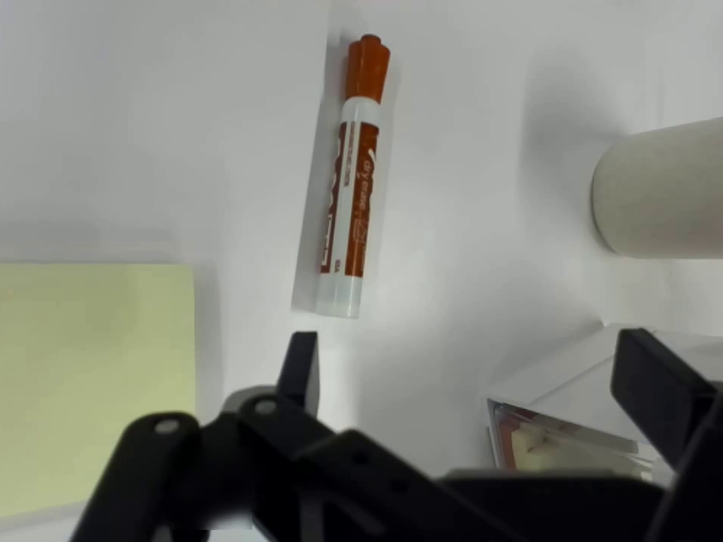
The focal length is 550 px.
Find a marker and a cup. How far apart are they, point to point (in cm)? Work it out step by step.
Marker: at (367, 61), depth ≈ 22.8 cm
Cup: at (712, 187), depth ≈ 27.9 cm
Offset across the image ≈ 17.9 cm
Depth offset = 27.9 − 22.8 = 5.1 cm
Straight-line distance = √(offset across the image² + depth offset²) = √(17.9² + 5.1²) = 18.6 cm
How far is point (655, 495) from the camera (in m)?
0.091
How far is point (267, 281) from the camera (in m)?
0.222
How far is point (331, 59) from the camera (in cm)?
23.4
